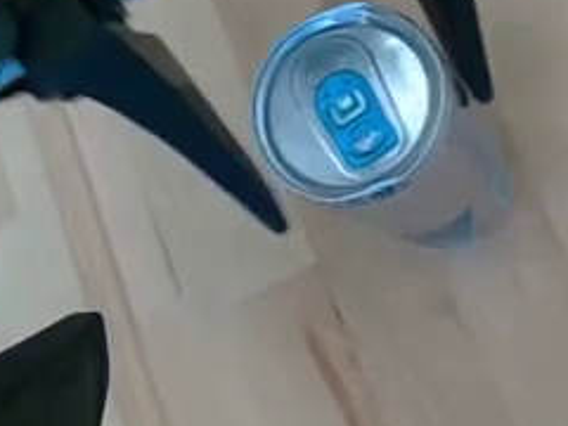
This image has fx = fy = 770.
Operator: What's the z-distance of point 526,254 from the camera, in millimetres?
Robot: 298 millimetres
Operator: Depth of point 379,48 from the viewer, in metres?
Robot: 0.192 metres
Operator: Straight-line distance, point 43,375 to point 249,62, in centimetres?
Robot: 28.7 centimetres
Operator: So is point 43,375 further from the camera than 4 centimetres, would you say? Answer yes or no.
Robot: yes
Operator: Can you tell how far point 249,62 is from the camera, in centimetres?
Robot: 35.7 centimetres
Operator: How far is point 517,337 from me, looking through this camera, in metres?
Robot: 0.296 metres
